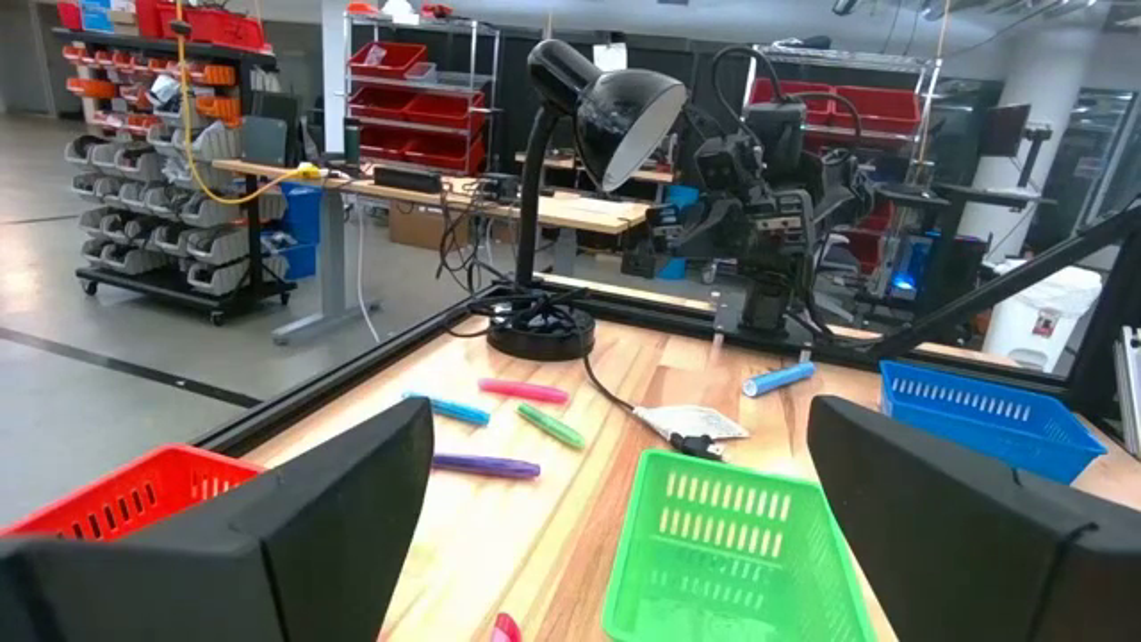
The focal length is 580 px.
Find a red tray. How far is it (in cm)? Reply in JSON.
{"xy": [405, 54], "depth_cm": 488.9}
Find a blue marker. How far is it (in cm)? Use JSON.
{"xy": [767, 382], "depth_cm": 61.5}
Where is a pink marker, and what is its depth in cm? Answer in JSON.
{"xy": [541, 393], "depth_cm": 54.5}
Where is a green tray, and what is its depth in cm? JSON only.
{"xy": [731, 571], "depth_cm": 35.3}
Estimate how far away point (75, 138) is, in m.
2.79
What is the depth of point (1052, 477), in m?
0.46
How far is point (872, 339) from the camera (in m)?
0.74
